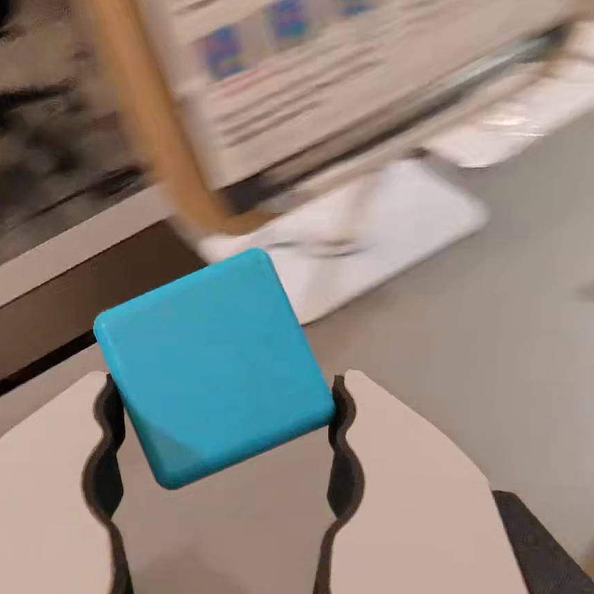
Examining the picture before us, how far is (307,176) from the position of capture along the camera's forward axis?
393 millimetres

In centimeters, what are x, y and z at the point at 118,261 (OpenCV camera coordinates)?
(-19.1, -3.0, 58.6)

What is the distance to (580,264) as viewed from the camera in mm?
521

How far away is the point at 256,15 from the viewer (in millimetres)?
363

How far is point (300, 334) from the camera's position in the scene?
119 millimetres

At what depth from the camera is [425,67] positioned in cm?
41.7

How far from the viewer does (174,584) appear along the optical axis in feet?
1.11

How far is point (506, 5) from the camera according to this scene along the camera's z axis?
43.8 cm

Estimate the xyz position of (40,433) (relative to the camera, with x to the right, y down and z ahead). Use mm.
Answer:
(-49, 26, 98)

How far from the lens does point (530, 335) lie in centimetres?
47.2

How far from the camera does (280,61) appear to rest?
37.3 cm

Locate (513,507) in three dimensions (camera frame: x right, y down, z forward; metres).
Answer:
(0.034, 0.035, 0.088)
